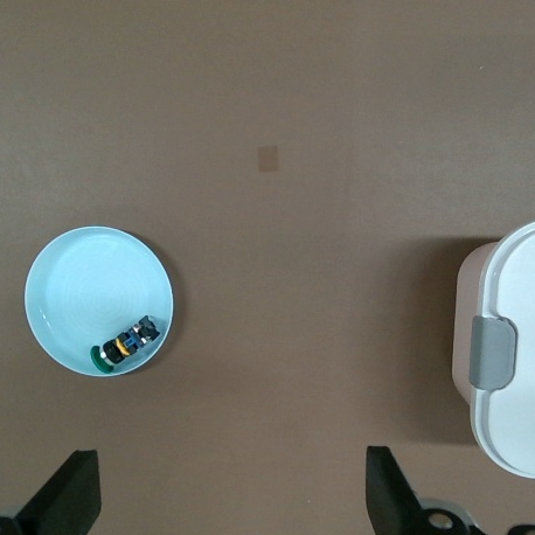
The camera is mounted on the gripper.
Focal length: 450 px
Grasp planning: width of the light-blue plate @ (95, 279)?
About 7.3 inches
How far into the scene is the light-blue plate @ (95, 279), counting from the camera?
About 22.0 inches
